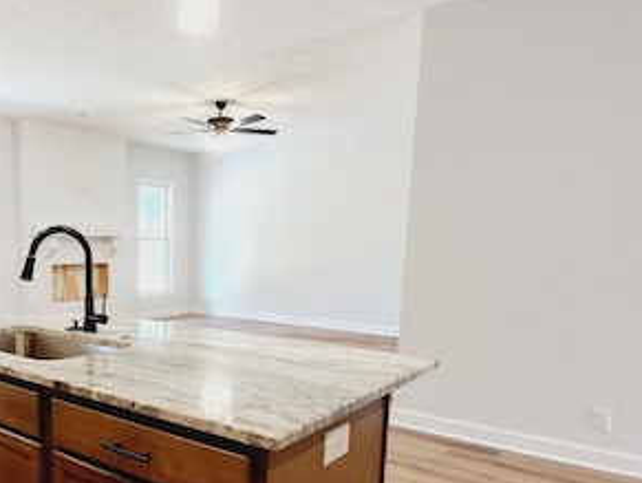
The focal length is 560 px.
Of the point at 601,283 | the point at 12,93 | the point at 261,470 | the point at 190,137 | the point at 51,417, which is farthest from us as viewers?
the point at 190,137

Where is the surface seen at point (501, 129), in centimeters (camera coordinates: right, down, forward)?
(96, -60, 378)

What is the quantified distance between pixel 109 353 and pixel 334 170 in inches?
267

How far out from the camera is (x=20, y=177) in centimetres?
629

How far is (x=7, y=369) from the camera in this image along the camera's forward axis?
4.49 ft

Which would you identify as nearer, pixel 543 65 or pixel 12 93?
pixel 543 65

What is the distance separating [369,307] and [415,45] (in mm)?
4024

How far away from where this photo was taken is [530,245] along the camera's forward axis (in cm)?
369

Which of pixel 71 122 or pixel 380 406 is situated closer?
pixel 380 406

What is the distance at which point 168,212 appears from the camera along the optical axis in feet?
29.5

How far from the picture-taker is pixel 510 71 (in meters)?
3.78

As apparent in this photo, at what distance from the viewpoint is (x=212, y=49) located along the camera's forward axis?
14.9 feet

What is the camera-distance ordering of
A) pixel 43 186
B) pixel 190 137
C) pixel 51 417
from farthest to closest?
pixel 190 137
pixel 43 186
pixel 51 417

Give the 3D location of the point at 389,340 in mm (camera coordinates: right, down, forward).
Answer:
(777, 1305, 7405)

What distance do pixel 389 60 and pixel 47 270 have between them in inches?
184

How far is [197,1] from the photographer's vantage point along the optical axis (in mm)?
1787

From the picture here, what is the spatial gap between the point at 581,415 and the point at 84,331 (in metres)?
2.85

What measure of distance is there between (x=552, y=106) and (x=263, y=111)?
3583mm

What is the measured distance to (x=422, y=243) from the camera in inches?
155

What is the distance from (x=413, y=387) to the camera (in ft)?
13.0

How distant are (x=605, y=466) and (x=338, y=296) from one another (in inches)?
196

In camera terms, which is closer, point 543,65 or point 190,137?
point 543,65

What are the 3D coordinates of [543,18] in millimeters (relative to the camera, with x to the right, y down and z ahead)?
(1111, -1152, 3713)
